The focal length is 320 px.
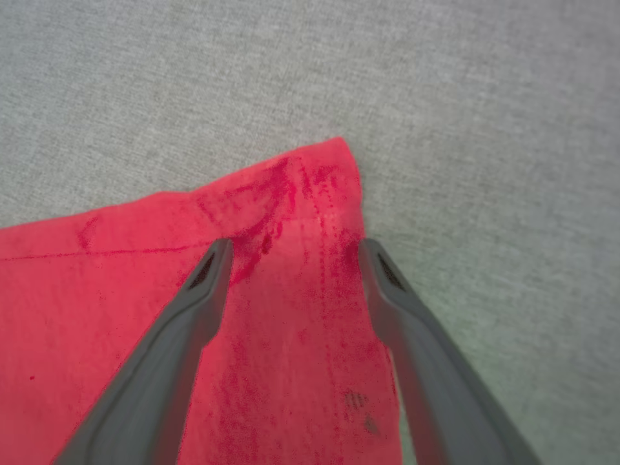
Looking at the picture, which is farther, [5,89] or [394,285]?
[5,89]

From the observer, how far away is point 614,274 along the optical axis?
105 mm

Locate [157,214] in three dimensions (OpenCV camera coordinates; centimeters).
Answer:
(-5.9, -0.7, 11.8)

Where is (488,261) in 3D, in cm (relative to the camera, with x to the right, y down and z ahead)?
(5.9, 1.0, 10.8)

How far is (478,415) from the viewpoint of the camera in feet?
0.188

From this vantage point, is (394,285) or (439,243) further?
(439,243)

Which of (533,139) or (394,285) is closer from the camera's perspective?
(394,285)

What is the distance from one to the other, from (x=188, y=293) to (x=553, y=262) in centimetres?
11.6

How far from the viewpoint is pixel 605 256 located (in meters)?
0.106

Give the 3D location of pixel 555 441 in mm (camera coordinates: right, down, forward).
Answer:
(79, 68, 102)

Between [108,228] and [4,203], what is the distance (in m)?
0.055

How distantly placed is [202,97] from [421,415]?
12.7 cm

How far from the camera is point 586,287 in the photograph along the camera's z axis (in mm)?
106

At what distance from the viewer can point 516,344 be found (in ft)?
0.346

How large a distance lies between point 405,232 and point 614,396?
0.085 m

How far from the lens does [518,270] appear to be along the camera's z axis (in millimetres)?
107

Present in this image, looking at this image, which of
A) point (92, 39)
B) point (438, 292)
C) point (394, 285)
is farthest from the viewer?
point (92, 39)

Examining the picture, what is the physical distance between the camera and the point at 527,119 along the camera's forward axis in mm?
113

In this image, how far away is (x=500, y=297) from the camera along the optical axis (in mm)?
107

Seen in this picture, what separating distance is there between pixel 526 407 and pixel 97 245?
0.165 metres

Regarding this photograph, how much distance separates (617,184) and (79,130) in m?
0.205

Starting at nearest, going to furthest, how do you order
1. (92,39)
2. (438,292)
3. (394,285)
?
(394,285)
(438,292)
(92,39)

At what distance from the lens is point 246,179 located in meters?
0.116
